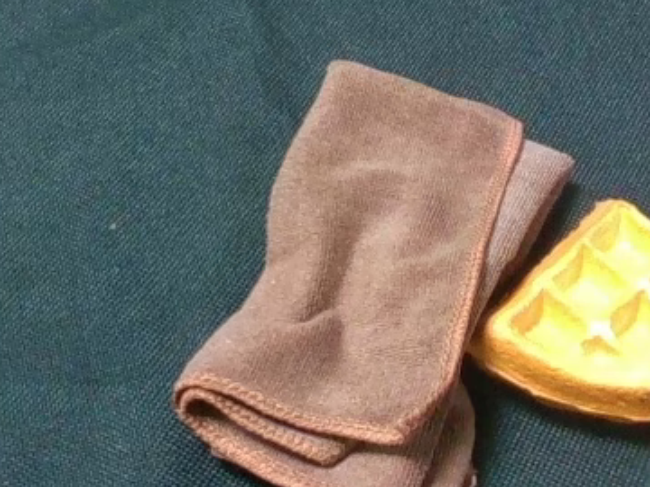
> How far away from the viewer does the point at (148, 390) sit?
13.3 in
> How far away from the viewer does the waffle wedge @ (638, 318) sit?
13.5 in
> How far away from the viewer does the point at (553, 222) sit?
14.9 in
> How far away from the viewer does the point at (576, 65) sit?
16.6 in
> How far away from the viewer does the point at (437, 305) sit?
12.9 in
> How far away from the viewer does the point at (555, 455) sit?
13.5 in
